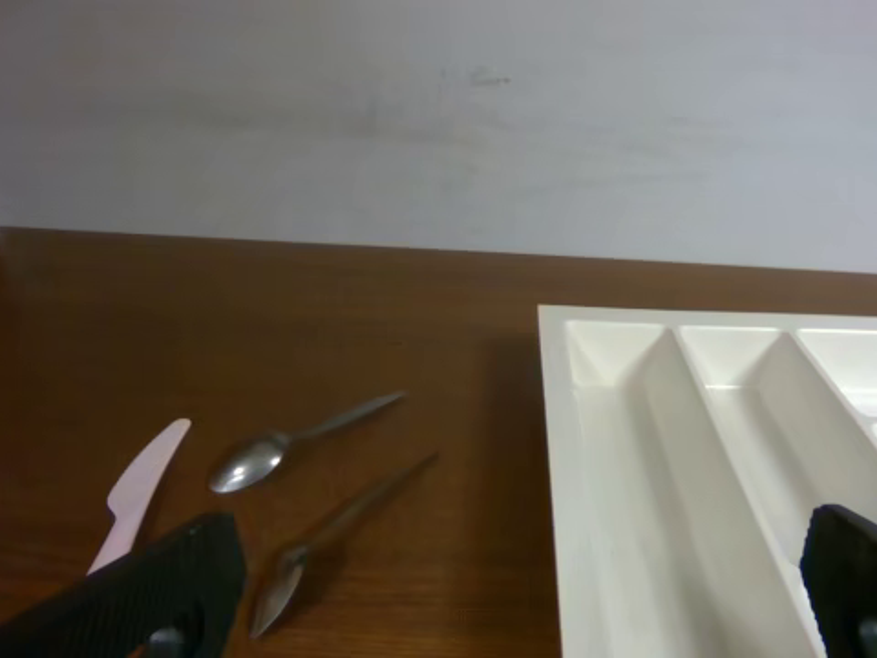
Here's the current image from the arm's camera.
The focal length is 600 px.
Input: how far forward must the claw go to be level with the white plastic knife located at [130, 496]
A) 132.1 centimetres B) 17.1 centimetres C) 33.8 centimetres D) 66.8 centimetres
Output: B) 17.1 centimetres
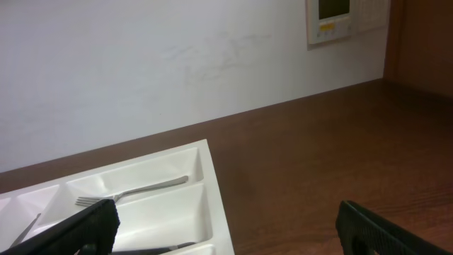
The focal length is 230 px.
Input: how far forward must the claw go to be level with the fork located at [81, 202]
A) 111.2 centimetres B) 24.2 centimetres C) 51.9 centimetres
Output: B) 24.2 centimetres
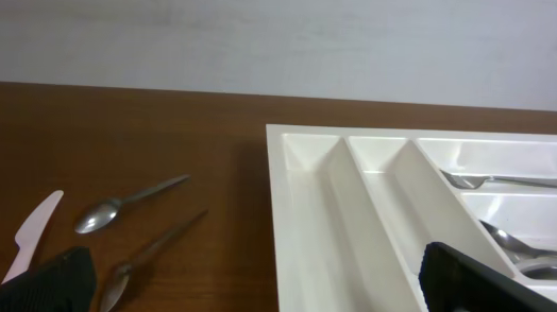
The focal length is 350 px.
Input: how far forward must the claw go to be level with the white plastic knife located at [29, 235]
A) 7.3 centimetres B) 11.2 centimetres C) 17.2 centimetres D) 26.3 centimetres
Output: C) 17.2 centimetres
